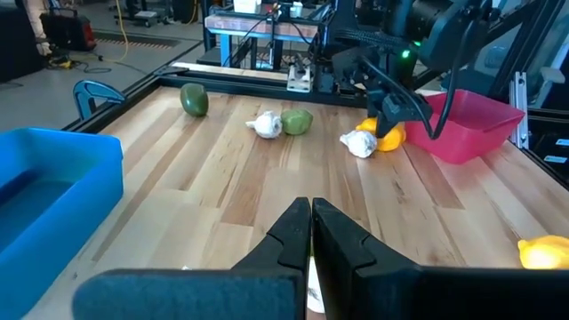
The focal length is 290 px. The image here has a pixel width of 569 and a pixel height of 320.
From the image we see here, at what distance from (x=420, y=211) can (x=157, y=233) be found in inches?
12.17

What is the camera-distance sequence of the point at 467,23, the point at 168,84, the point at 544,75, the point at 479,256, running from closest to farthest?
1. the point at 467,23
2. the point at 479,256
3. the point at 168,84
4. the point at 544,75

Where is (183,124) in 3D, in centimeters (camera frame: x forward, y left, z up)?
(49.6, 17.7, 6.5)

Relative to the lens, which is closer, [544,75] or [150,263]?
[150,263]

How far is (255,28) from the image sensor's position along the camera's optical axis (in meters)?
1.542

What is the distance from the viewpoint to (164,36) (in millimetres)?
4579

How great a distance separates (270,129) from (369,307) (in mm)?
417

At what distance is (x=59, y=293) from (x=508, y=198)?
52.6 centimetres

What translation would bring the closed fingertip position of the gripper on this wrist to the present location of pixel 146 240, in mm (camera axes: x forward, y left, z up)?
(179, 151, -60)

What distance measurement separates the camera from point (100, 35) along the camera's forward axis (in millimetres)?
4285

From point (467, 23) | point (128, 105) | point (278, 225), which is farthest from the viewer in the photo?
point (128, 105)

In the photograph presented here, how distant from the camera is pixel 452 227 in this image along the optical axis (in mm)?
340

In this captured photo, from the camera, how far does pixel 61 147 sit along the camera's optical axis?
1.066ft

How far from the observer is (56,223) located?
0.761 ft

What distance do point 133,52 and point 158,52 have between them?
1.008ft

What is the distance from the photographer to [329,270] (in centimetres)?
7.7

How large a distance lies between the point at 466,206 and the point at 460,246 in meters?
0.080

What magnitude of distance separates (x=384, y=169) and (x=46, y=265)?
404mm

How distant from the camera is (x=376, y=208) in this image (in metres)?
0.358

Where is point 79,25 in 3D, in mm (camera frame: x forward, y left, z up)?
(3460, 2513, 1667)

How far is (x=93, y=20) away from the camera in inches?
179.78

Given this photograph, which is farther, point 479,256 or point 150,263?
point 479,256

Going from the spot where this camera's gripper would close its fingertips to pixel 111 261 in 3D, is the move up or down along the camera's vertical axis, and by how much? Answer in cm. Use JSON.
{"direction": "down", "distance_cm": 7.3}

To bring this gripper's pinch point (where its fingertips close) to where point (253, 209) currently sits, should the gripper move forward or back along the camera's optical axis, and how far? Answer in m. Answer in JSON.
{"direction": "forward", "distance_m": 0.229}

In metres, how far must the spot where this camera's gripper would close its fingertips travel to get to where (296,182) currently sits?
0.279

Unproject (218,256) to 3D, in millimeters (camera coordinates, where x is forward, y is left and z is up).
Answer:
(280, 66, -91)

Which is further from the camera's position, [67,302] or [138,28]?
[138,28]
